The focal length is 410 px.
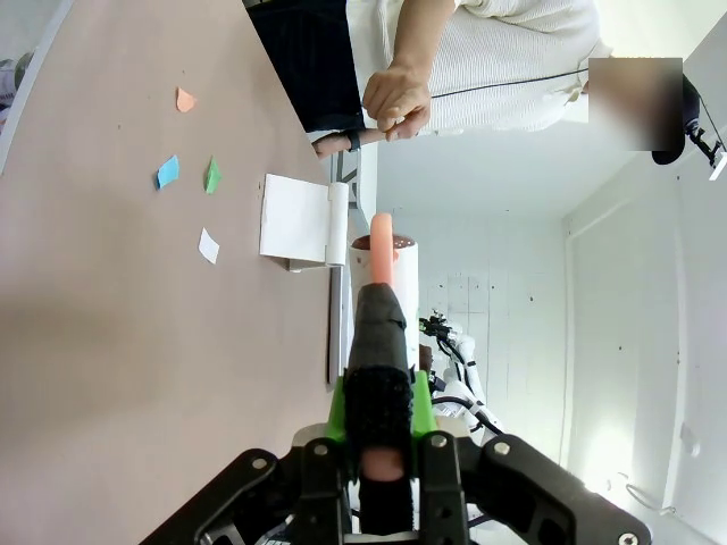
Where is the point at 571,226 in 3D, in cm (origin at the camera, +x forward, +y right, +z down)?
(399.2, 213.9, -72.0)

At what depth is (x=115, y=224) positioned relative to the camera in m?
0.220

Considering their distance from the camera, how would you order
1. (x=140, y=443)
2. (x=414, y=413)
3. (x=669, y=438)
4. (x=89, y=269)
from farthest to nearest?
(x=669, y=438)
(x=140, y=443)
(x=89, y=269)
(x=414, y=413)

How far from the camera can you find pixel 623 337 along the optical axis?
2.922 metres

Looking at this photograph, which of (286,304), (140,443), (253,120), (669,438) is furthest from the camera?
(669,438)

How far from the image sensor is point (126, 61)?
0.663 feet

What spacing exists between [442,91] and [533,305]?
372.1 cm

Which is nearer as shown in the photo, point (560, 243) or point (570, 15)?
point (570, 15)

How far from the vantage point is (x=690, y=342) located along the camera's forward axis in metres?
2.053

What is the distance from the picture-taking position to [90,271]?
200 mm

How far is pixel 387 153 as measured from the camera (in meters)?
3.491

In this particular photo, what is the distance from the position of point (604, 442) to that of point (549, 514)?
3.710 meters

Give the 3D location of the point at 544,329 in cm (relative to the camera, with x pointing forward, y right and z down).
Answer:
(402.4, 180.9, 37.6)

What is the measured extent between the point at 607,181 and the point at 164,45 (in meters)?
3.811

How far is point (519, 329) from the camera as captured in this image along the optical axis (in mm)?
4085

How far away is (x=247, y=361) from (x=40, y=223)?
31.1 cm

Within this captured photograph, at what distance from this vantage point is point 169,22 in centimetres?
23.7

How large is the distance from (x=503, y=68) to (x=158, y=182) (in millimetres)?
703

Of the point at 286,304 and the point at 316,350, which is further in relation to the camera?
the point at 316,350

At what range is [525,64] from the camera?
2.257 ft

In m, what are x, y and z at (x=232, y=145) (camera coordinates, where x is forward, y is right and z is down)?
(0.382, -0.141, -0.150)

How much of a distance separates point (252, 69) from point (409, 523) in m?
0.463

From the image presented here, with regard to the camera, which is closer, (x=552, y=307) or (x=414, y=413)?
(x=414, y=413)
